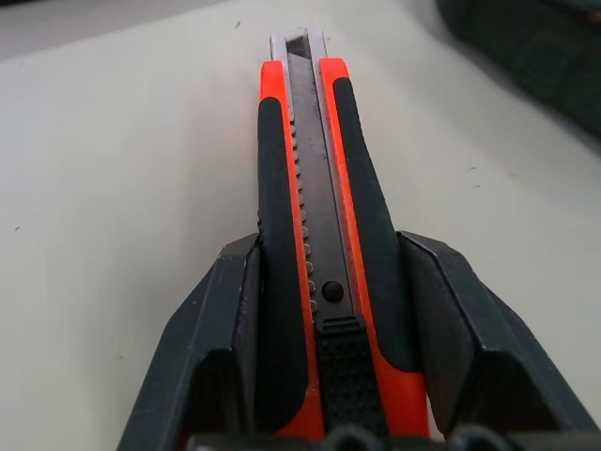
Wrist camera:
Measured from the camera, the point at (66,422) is 3 inches away.
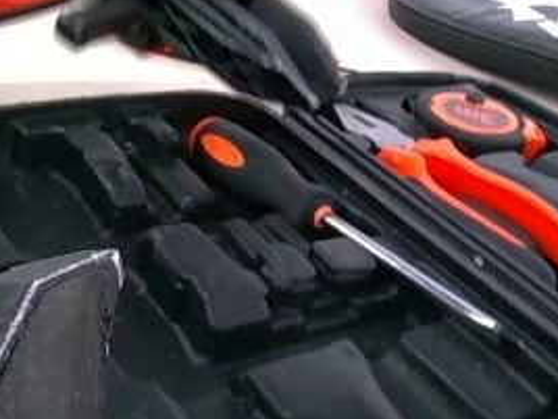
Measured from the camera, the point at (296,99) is 12 inches away.
